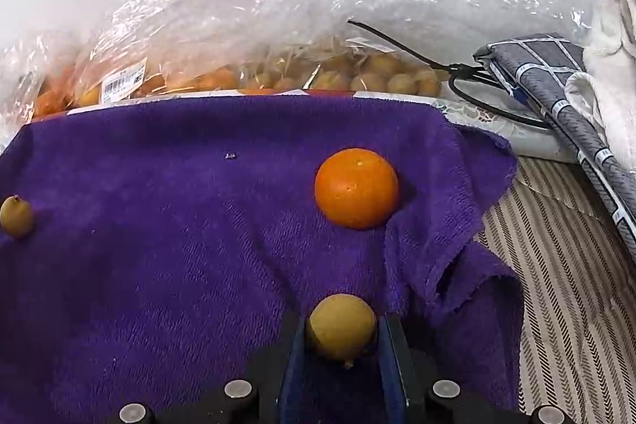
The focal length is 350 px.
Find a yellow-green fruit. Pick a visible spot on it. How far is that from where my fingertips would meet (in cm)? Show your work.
Where the fingertips would meet: at (344, 329), depth ≈ 12.9 cm
Yellow-green fruit: at (342, 322), depth ≈ 11.1 cm
Ahead = object depth − fingertip depth = 11.1 − 12.9 = -1.8 cm
Right of the fingertips ≈ -0.1 cm
Down from the fingertips ≈ -0.7 cm
Distance = √(ahead² + right² + down²) = √((-1.8)² + (-0.1)² + (-0.7)²) = 1.9 cm
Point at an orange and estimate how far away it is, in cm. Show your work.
Location: (355, 189)
Opposite edges: (314, 189), (398, 189)
Size in the image = 398 − 314 = 84 px
True size ≈ 3.9 cm
Distance = focal length × true size / size in the image = 350 × 3.9 / 84 = 16.2 cm
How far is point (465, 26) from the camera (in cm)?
21.9
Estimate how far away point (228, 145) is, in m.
0.20
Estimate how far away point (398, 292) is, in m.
0.14
